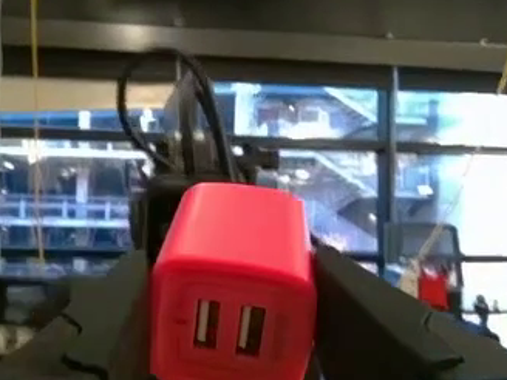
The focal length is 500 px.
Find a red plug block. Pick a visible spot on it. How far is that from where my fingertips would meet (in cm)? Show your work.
Where the fingertips would meet: pixel (239, 267), depth: about 10.9 cm
Red plug block: pixel (234, 298), depth: about 8.6 cm
Forward = object depth - fingertip depth = 8.6 - 10.9 = -2.3 cm
Right of the fingertips: about -0.3 cm
Down from the fingertips: about 0.1 cm
Total distance = sqrt(forward^2 + right^2 + down^2) = sqrt((-2.3)^2 + (-0.3)^2 + 0.1^2) = 2.3 cm
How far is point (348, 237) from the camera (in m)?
3.525
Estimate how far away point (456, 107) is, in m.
3.597
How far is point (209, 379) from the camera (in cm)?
8.8
